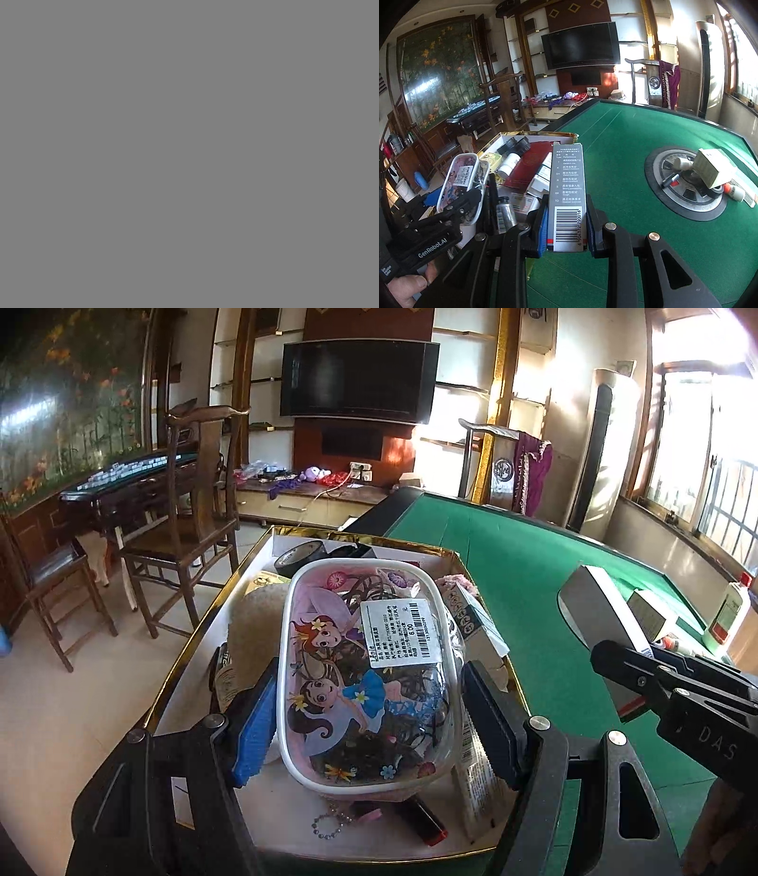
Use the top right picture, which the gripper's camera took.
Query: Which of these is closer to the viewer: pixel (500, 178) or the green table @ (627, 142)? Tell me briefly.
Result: Pixel (500, 178) is the nearer one.
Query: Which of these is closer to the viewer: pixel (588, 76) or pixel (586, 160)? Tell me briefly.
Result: Pixel (586, 160) is the nearer one.
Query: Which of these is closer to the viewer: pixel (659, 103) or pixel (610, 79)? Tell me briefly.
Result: Pixel (659, 103) is the nearer one.
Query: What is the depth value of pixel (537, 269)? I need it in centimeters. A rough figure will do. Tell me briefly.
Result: Somewhere near 15 cm.
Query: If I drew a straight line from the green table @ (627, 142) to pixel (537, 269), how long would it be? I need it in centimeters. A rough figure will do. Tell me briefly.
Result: Roughly 35 cm.
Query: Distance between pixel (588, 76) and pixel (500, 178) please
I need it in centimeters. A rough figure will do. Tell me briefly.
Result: It's about 231 cm.
